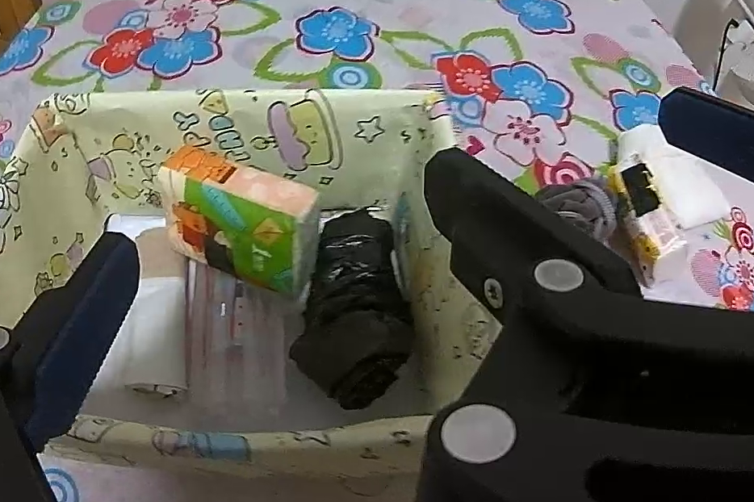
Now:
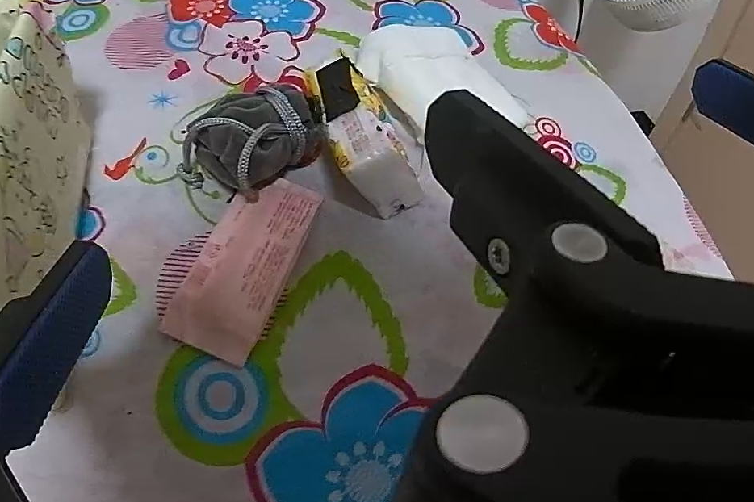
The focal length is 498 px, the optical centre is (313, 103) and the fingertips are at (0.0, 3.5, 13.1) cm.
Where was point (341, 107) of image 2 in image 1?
[646, 206]
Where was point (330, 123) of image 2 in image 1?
[639, 219]
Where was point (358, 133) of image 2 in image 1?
[663, 229]
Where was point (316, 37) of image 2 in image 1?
[575, 124]
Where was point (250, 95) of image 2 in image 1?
[569, 187]
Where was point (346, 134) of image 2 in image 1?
[654, 229]
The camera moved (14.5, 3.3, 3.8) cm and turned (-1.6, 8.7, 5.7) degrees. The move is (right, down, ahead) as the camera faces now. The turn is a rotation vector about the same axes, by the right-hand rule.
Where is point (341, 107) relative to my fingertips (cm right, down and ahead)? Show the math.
Same point in image 1: (646, 206)
Lens distortion: too large to triangulate
Depth ~ 22.1 cm
Right of the camera = (x - centre x) * depth / focal length = (341 - 313) * 22.1 / 498 = 1.2 cm
Down from the camera = (y - centre y) * depth / focal length = (107 - 103) * 22.1 / 498 = 0.2 cm
Offset = (right, down, depth) - fingertips = (1.2, 0.2, 22.1) - (0.0, 3.5, 13.1) = (1.2, -3.3, 9.0) cm
Is that point where the fingertips would close? no
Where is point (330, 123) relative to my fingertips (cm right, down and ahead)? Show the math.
Same point in image 1: (639, 219)
Lens distortion: too large to triangulate
Depth ~ 21.9 cm
Right of the camera = (x - centre x) * depth / focal length = (330 - 313) * 21.9 / 498 = 0.7 cm
Down from the camera = (y - centre y) * depth / focal length = (123 - 103) * 21.9 / 498 = 0.9 cm
Offset = (right, down, depth) - fingertips = (0.7, 0.9, 21.9) - (0.0, 3.5, 13.1) = (0.7, -2.6, 8.8) cm
Is that point where the fingertips would close? no
